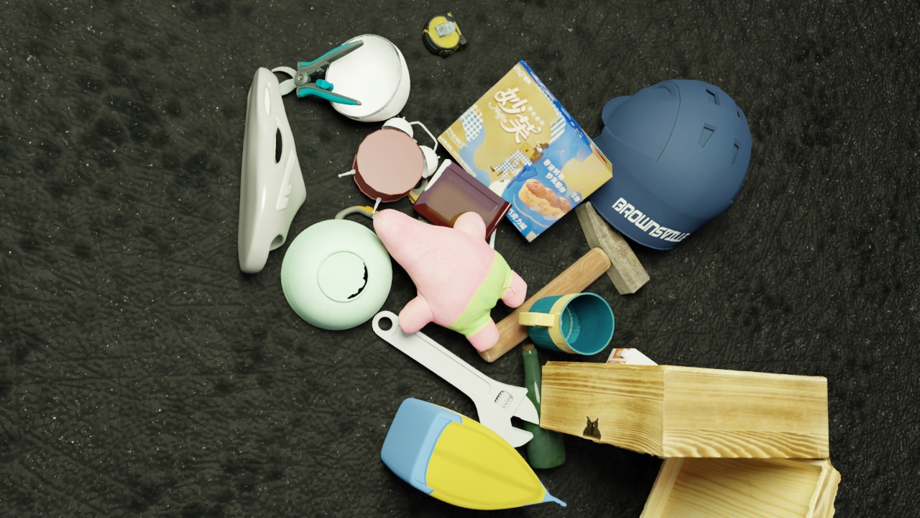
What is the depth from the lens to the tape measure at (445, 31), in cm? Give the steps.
Opposite edges: (431, 16), (452, 54)
Physical size across the view ≈ 6.4 cm
Apparent size = √((452 - 431)² + (54 - 16)²) = 43 px
Focal length ≈ 660 px
Depth = focal length × physical size / apparent size = 660 × 6.4 / 43 = 98.2 cm
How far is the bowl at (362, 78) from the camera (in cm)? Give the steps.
Opposite edges: (367, 34), (367, 122)
Physical size across the view ≈ 12.1 cm
Apparent size = 122 - 34 = 88 px
Depth = focal length × physical size / apparent size = 660 × 12.1 / 88 = 90.8 cm
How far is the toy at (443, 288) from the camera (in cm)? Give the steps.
Opposite edges: (377, 212), (491, 347)
Physical size across the view ≈ 23.5 cm
Apparent size = √((491 - 377)² + (347 - 212)²) = 177 px
Depth = focal length × physical size / apparent size = 660 × 23.5 / 177 = 87.6 cm
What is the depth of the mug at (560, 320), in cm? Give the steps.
Opposite edges: (518, 322), (614, 322)
Physical size across the view ≈ 13.3 cm
Apparent size = 614 - 518 = 96 px
Depth = focal length × physical size / apparent size = 660 × 13.3 / 96 = 91.4 cm
